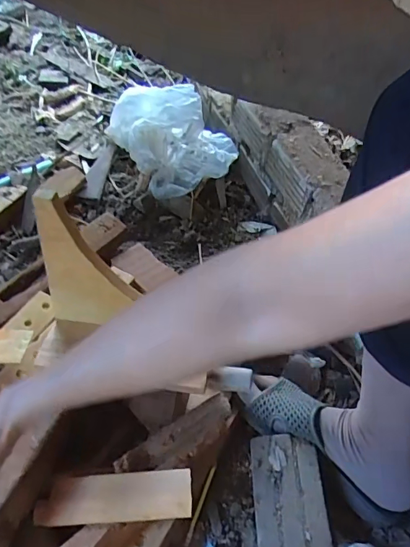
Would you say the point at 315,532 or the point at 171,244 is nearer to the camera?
the point at 315,532

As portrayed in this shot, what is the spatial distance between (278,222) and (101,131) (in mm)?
439

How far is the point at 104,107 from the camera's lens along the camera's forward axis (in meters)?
0.999

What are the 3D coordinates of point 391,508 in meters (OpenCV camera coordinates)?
(0.205, 0.258, 0.479)

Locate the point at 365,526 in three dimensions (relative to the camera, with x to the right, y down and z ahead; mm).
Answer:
(181, 285, 490)

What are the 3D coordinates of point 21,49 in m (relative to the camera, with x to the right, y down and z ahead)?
(-0.478, -0.583, 1.146)

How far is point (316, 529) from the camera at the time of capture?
45.3 cm

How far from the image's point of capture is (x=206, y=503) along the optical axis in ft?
1.618

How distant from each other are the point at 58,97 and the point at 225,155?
0.437 m

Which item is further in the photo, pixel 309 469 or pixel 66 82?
pixel 66 82

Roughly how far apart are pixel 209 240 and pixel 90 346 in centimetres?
51.0

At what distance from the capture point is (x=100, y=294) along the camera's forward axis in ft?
1.764

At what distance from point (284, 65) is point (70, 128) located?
64.3 cm

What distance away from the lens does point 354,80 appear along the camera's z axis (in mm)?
436

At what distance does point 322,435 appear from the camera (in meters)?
0.501

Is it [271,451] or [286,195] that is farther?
[286,195]

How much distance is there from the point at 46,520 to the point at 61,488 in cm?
3.2

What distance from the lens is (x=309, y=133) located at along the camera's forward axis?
2.525 feet

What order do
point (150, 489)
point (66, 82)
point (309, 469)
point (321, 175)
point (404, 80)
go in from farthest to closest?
point (66, 82) > point (321, 175) > point (309, 469) > point (150, 489) > point (404, 80)

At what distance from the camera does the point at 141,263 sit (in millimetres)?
688

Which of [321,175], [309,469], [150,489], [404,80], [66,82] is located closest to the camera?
[404,80]

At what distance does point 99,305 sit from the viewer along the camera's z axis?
21.59 inches

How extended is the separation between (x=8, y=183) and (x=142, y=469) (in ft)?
1.810
